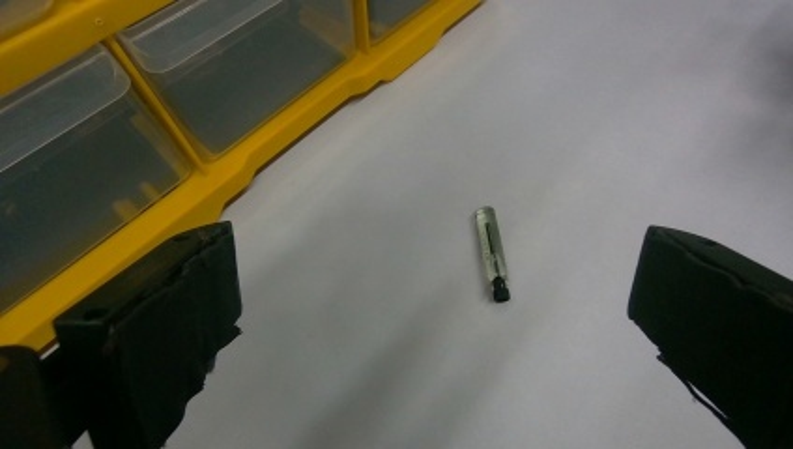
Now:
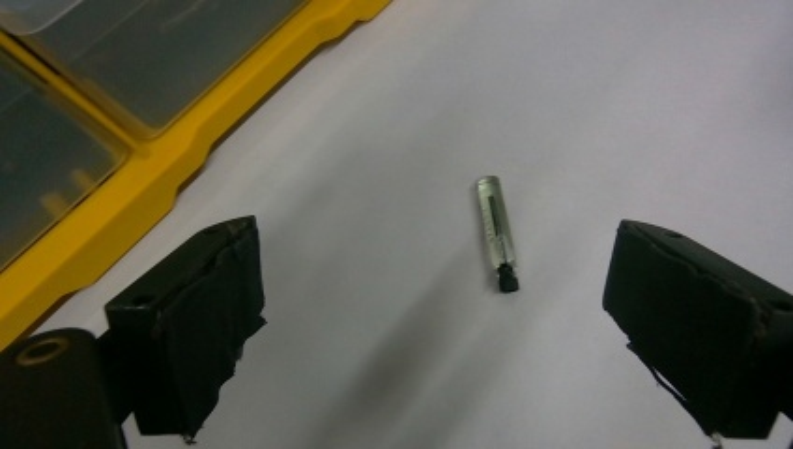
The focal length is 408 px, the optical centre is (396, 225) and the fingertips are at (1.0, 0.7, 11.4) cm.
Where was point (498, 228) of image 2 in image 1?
[492, 248]
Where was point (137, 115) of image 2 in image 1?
[202, 140]
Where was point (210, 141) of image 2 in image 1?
[257, 166]
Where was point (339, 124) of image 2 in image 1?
[362, 160]
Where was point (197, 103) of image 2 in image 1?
[251, 135]
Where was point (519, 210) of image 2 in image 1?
[510, 235]
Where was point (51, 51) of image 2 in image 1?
[157, 80]
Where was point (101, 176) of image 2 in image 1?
[166, 189]
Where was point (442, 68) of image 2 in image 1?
[449, 120]
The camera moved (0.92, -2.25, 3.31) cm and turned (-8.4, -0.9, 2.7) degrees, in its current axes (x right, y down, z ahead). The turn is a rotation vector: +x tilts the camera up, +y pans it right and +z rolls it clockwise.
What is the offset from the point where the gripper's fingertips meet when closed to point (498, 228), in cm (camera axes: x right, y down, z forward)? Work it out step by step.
Same point in image 1: (492, 248)
Lens distortion: small
Corrected for the turn = (492, 248) rotated by (8.4, 0.9, -2.7) degrees = (499, 183)
Disparity in y = 183 − 228 = -45 px
Pixels from centre = 183 − 225 = -42 px
Depth = (focal length × move down − pixels from centre × move ahead) / disparity = (408 × (-2.25) − (-42) × 3.31) / (-45) = (-918 − (-139.02)) / (-45) = -778.98 / (-45) = 17.3 cm
Right of the camera = (x − centre x) × depth / focal length = (498 − 396) × 17.3 / 408 = 4.3 cm
Down from the camera = (y − centre y) × depth / focal length = (228 − 225) × 17.3 / 408 = 0.1 cm
Offset = (right, down, depth) − fingertips = (4.3, 0.1, 17.3) − (1.0, 0.7, 11.4) = (3.3, -0.6, 5.9) cm
Is that point where the fingertips would close? no
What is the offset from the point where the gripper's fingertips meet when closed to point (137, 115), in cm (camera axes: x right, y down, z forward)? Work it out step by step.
Same point in image 1: (202, 140)
Lens distortion: small
Corrected for the turn = (202, 140) rotated by (8.4, 0.9, -2.7) degrees = (197, 86)
Disparity in x = 197 − 137 = 60 px
Pixels from centre = 197 − 396 = -199 px
Depth = (focal length × move right − pixels from centre × move ahead) / disparity = (408 × 0.92 − (-199) × 3.31) / 60 = (375.36 − (-658.69)) / 60 = 1034.05 / 60 = 17.2 cm
Right of the camera ≈ -11.1 cm
Down from the camera ≈ -4.7 cm
Offset = (right, down, depth) − fingertips = (-11.1, -4.7, 17.2) − (1.0, 0.7, 11.4) = (-12.1, -5.4, 5.8) cm
Is that point where the fingertips would close? no
